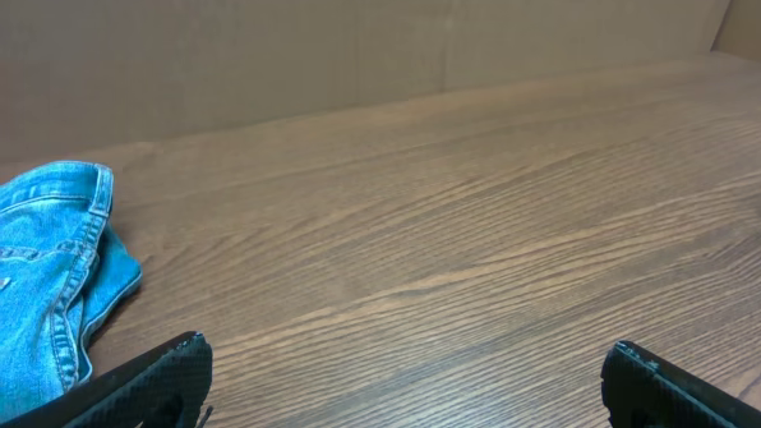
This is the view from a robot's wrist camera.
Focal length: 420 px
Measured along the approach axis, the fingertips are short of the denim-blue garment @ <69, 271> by 16.1 cm.
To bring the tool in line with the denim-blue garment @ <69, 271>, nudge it left.
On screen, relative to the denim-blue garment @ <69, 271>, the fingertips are lower.
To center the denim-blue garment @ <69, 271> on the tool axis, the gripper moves 23.2 cm to the left and 8.8 cm down.
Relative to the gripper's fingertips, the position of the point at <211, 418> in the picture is lower.
